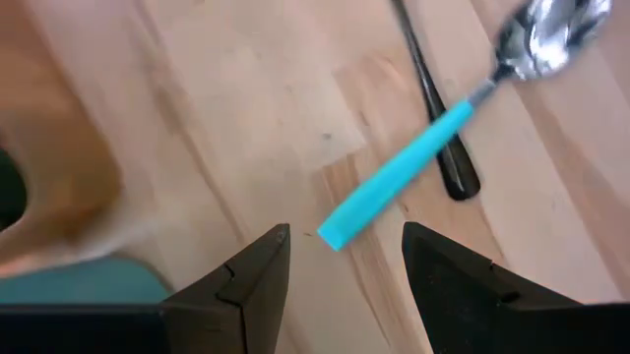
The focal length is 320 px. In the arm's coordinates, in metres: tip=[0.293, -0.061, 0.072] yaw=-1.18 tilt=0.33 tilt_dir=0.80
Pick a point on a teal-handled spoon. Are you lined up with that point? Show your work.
Teal-handled spoon: at (394, 182)
Going straight down, the gripper lands at: (353, 207)
Gap right in the picture: about 0.022 m
Gap up in the picture: about 0.015 m
Picture right, in the arm's axes = (cos(yaw), sin(yaw)) = (cos(-1.18), sin(-1.18)) = (0.381, -0.925)
Picture up, in the arm's axes = (-sin(yaw), cos(yaw)) = (0.925, 0.381)
Move = gap right * picture right + gap up * picture up = 0.022 * (0.381, -0.925) + 0.015 * (0.925, 0.381) = (0.022, -0.015) m
Target = tip + move = (0.293, -0.061) + (0.022, -0.015) = (0.315, -0.076) m
Distance to move = sqrt(0.022^2 + (-0.015)^2) = 0.027 m
Lined up (within 0.02 m)? 0.027 >= 0.02, so no
